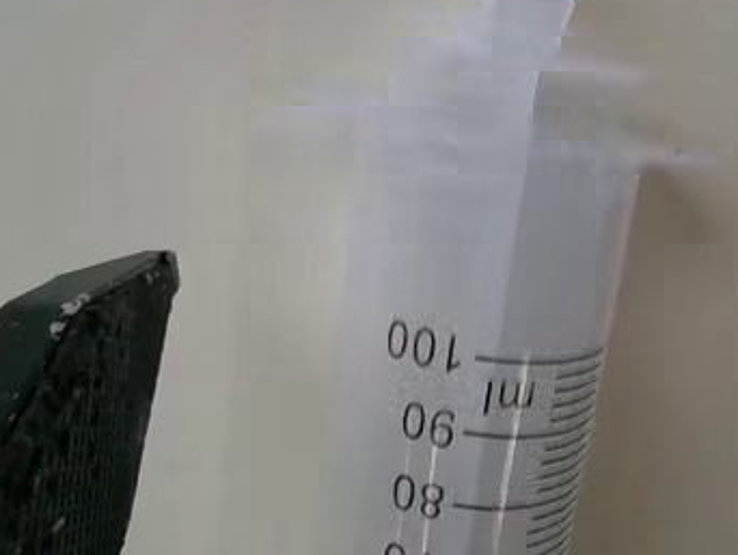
i need the depth for the syringe at 503,404
Answer: The range from the camera to the syringe at 503,404 is 10.1 centimeters.
How much distance separates the camera from pixel 521,98?
Answer: In this image, the depth of pixel 521,98 is roughly 9.8 centimeters.
Camera distance of pixel 486,512?
Answer: The distance from the camera to pixel 486,512 is 10.4 centimeters.
Depth difference? pixel 242,260 vs. pixel 521,327.
Answer: Measured from the camera, pixel 242,260 sits behind pixel 521,327 by 2.2 centimeters.
the camera and pixel 70,286 less than 3.5 centimeters apart? Yes or no?
Answer: No.
